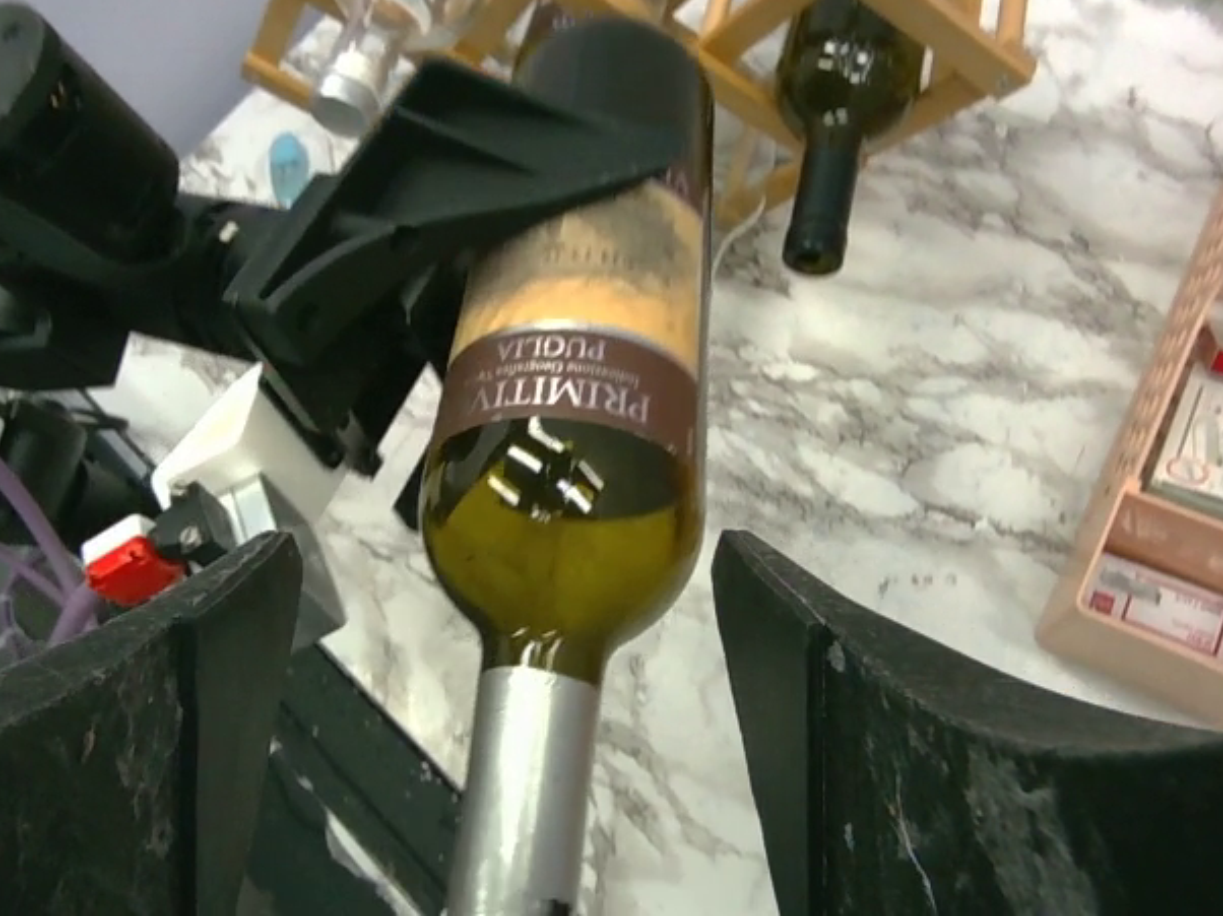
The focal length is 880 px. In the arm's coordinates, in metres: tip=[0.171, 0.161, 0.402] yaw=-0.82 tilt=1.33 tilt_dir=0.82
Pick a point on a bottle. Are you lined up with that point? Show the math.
Bottle: at (563, 470)
Spot straight below the gripper: (590, 627)
Offset right in the picture ≈ -0.003 m
Offset up in the picture ≈ 0.034 m
Picture right, in the arm's axes = (cos(yaw), sin(yaw)) = (cos(-0.82), sin(-0.82)) = (0.682, -0.731)
Picture up, in the arm's axes = (-sin(yaw), cos(yaw)) = (0.731, 0.682)
Move = offset right * picture right + offset up * picture up = -0.003 * (0.682, -0.731) + 0.034 * (0.731, 0.682) = (0.023, 0.025) m
Goal = tip + move = (0.171, 0.161) + (0.023, 0.025) = (0.194, 0.186) m
Distance to move = sqrt(0.023^2 + 0.025^2) = 0.034 m
Lined up (within 0.02 m)? 0.034 >= 0.02, so no
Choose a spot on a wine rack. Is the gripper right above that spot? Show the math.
Wine rack: at (982, 61)
Spot straight below the gripper: (590, 627)
Offset right in the picture ≈ 0.167 m
Offset up in the picture ≈ 0.295 m
Picture right, in the arm's axes = (cos(yaw), sin(yaw)) = (cos(-0.82), sin(-0.82)) = (0.682, -0.731)
Picture up, in the arm's axes = (-sin(yaw), cos(yaw)) = (0.731, 0.682)
Move = offset right * picture right + offset up * picture up = 0.167 * (0.682, -0.731) + 0.295 * (0.731, 0.682) = (0.330, 0.079) m
Goal = tip + move = (0.171, 0.161) + (0.330, 0.079) = (0.501, 0.240) m
Distance to move = sqrt(0.330^2 + 0.079^2) = 0.339 m
Lined up (within 0.02 m)? 0.339 >= 0.02, so no
